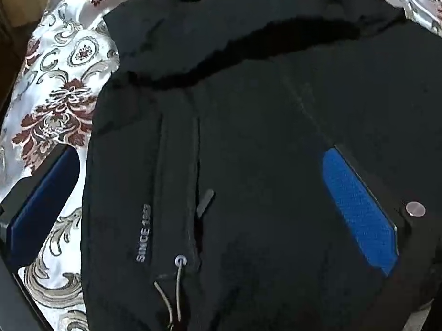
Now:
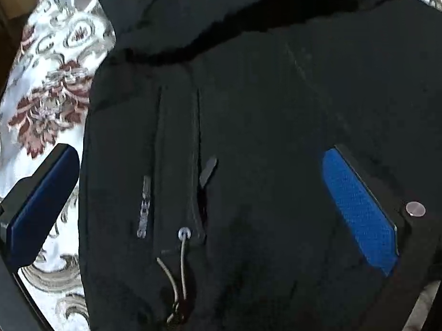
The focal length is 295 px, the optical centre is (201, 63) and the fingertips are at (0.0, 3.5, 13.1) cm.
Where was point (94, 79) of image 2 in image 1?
[97, 101]
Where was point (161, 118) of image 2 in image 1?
[162, 145]
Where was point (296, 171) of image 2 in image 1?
[289, 203]
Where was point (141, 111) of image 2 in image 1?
[143, 136]
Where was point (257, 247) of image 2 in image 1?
[248, 275]
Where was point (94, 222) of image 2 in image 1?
[96, 245]
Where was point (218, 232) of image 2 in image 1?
[212, 260]
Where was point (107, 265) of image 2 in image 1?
[108, 286]
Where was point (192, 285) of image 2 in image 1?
[186, 308]
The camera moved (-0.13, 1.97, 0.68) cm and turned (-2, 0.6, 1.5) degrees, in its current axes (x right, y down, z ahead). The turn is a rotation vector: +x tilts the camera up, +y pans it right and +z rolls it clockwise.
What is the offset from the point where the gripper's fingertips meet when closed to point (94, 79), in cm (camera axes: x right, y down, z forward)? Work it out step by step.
Same point in image 1: (97, 101)
Lens distortion: too large to triangulate
Estimated depth ≈ 33.9 cm
Right of the camera ≈ -12.9 cm
Down from the camera ≈ 1.9 cm
Offset = (right, down, depth) - fingertips = (-12.9, 1.9, 33.9) - (0.0, 3.5, 13.1) = (-12.9, -1.6, 20.8) cm
Is that point where the fingertips would close? no
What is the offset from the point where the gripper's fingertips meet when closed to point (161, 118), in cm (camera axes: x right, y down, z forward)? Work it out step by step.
Same point in image 1: (162, 145)
Lens distortion: too large to triangulate
Estimated depth ≈ 28.8 cm
Right of the camera ≈ -4.0 cm
Down from the camera ≈ 5.5 cm
Offset = (right, down, depth) - fingertips = (-4.0, 5.5, 28.8) - (0.0, 3.5, 13.1) = (-4.0, 2.0, 15.7) cm
Is that point where the fingertips would close? no
